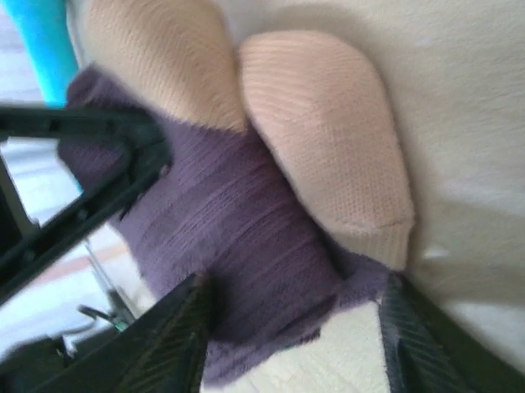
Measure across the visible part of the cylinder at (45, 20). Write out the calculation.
Physical span ≈ 4.0 cm
Edges: (19, 33), (66, 11)
Span in the image = √((66 − 19)² + (33 − 11)²) = 52 px
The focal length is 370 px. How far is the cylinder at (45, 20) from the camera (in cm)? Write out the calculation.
Depth = focal length × physical span ÷ span in the image = 370 × 4.0 ÷ 52 = 28.5 cm
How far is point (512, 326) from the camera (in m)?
0.074
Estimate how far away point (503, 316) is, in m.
0.075
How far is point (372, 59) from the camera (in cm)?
8.5
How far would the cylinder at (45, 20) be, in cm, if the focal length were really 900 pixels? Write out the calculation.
Depth = focal length × physical span ÷ span in the image = 900 × 4.0 ÷ 52 = 69.2 cm
